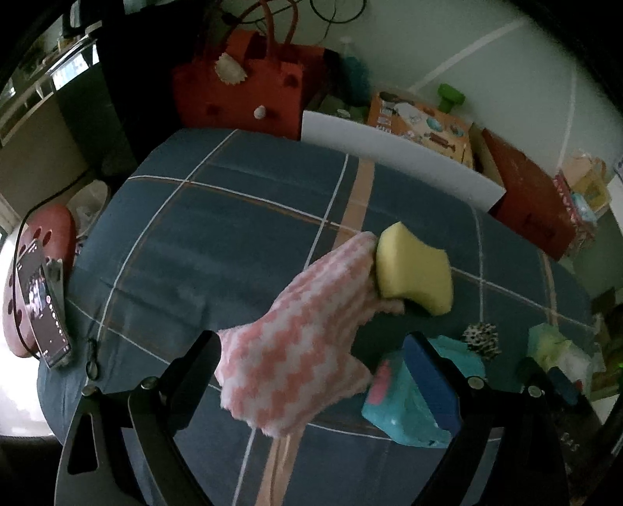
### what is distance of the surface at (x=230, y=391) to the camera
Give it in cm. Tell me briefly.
The surface at (x=230, y=391) has a depth from the camera of 10.6 centimeters.

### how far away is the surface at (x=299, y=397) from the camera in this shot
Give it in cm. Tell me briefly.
In camera coordinates, the surface at (x=299, y=397) has a depth of 11.0 centimeters.

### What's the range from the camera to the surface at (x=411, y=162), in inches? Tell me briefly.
The estimated depth of the surface at (x=411, y=162) from the camera is 13.8 inches.

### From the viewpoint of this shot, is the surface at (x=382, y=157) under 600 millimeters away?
Yep

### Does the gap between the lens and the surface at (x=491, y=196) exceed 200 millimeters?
Yep

